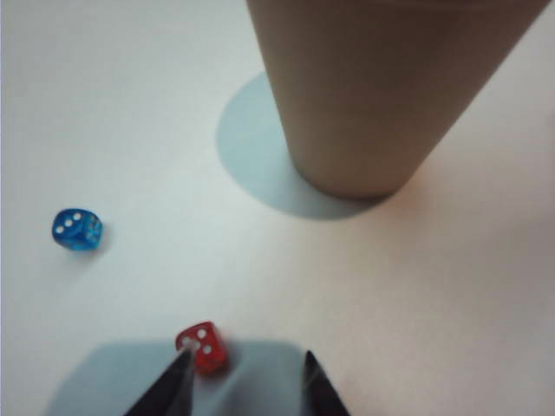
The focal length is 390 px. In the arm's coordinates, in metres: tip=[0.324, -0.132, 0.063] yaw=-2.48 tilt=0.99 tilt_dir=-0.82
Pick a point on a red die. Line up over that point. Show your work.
Red die: pixel (211, 357)
Spot straight below the gripper: (267, 377)
Gap right in the image ~ -0.014 m
Gap up in the image ~ 0.005 m
Image right, in the arm's axes = (cos(yaw), sin(yaw)) = (cos(-2.48), sin(-2.48)) = (-0.789, -0.614)
Image up, in the arm's axes = (-sin(yaw), cos(yaw)) = (0.614, -0.789)
Move = gap right * image right + gap up * image up = -0.014 * (-0.789, -0.614) + 0.005 * (0.614, -0.789) = (0.014, 0.005) m
Goal = tip + move = (0.324, -0.132) + (0.014, 0.005) = (0.338, -0.127) m
Distance to move = sqrt(0.014**2 + 0.005**2) = 0.015 m
Already lined up (within 0.02 m)? 0.015 < 0.02, so yes
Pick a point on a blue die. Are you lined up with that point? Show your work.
Blue die: pixel (75, 227)
Spot straight below the gripper: (267, 377)
Gap right in the image ~ -0.063 m
Gap up in the image ~ 0.044 m
Image right, in the arm's axes = (cos(yaw), sin(yaw)) = (cos(-2.48), sin(-2.48)) = (-0.789, -0.614)
Image up, in the arm's axes = (-sin(yaw), cos(yaw)) = (0.614, -0.789)
Move = gap right * image right + gap up * image up = -0.063 * (-0.789, -0.614) + 0.044 * (0.614, -0.789) = (0.077, 0.004) m
Goal = tip + move = (0.324, -0.132) + (0.077, 0.004) = (0.401, -0.128) m
Distance to move = sqrt(0.077**2 + 0.004**2) = 0.077 m
Lined up (within 0.02 m)? 0.077 >= 0.02, so no
